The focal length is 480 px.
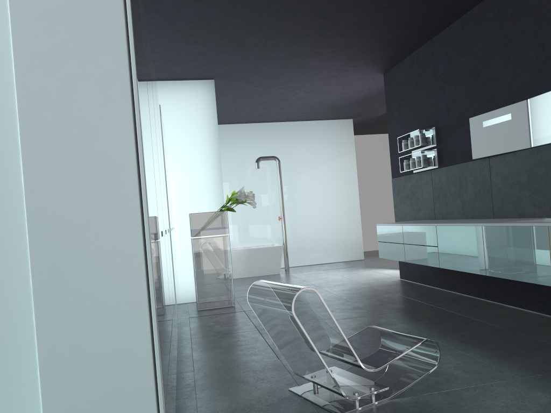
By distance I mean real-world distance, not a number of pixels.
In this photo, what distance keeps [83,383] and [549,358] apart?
146 inches

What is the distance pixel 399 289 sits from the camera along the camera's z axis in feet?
25.4

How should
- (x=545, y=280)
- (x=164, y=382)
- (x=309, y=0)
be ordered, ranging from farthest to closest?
(x=309, y=0), (x=545, y=280), (x=164, y=382)

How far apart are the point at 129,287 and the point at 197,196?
653cm

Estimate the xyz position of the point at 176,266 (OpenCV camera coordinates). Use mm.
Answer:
(-1427, 717, 6895)

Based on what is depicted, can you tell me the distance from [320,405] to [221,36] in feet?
16.1

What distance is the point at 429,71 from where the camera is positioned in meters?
7.23

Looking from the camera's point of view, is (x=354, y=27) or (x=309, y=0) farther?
(x=354, y=27)

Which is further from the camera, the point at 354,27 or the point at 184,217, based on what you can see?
the point at 184,217

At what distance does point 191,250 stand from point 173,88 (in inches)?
108

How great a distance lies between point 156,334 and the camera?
5.48 feet

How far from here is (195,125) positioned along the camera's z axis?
8.12 m

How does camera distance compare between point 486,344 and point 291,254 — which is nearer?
point 486,344

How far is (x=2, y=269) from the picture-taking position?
136 centimetres

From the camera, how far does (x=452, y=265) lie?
18.7 ft

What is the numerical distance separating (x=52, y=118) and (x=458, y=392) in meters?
3.09

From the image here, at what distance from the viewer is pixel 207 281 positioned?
24.1ft

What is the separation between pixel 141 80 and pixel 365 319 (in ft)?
15.0

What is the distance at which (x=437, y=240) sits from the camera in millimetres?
5994

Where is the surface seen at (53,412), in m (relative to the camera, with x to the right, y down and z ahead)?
(-0.75, 0.66, 1.60)

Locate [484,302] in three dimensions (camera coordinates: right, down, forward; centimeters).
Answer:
(272, 111, 621)

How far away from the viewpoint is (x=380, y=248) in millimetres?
7741

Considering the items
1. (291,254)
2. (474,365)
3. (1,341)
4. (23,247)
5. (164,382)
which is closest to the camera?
(1,341)
